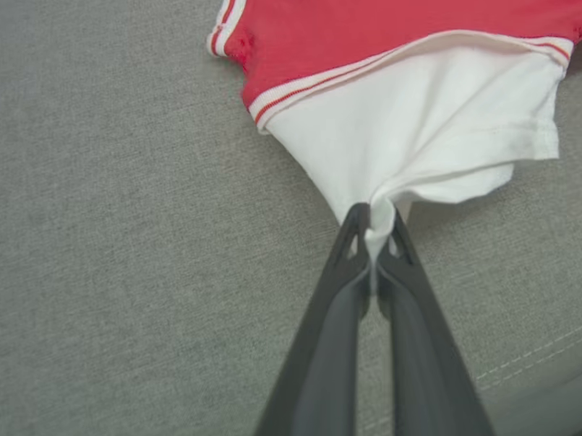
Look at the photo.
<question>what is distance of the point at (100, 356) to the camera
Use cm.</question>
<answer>About 18.0 cm.</answer>
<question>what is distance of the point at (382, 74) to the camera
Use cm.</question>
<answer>About 16.7 cm.</answer>
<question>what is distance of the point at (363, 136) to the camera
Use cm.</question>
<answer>About 15.1 cm.</answer>
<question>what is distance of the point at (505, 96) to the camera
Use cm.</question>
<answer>About 13.5 cm.</answer>
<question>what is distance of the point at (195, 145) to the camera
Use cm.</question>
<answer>About 20.4 cm.</answer>
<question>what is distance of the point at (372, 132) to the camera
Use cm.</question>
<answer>About 15.0 cm.</answer>
